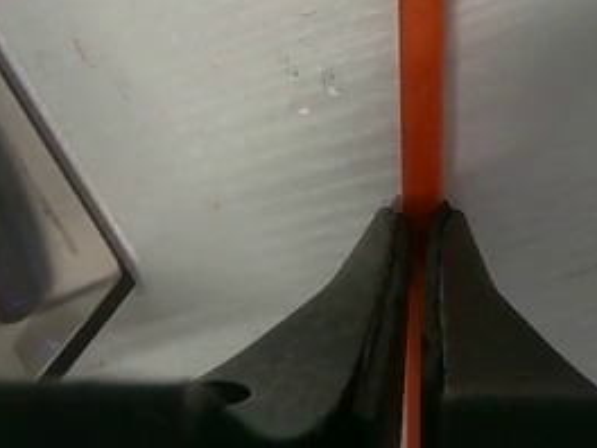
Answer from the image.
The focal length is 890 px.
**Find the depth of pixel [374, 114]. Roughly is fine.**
0.14 m from the camera.

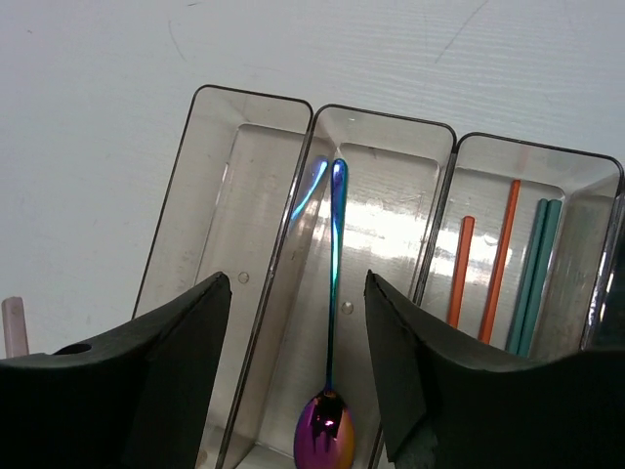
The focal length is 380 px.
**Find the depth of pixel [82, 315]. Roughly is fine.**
0.31 m from the camera.

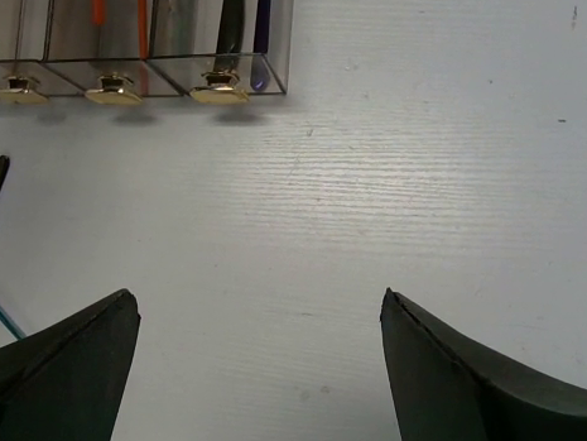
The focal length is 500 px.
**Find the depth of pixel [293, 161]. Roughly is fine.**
0.36 m from the camera.

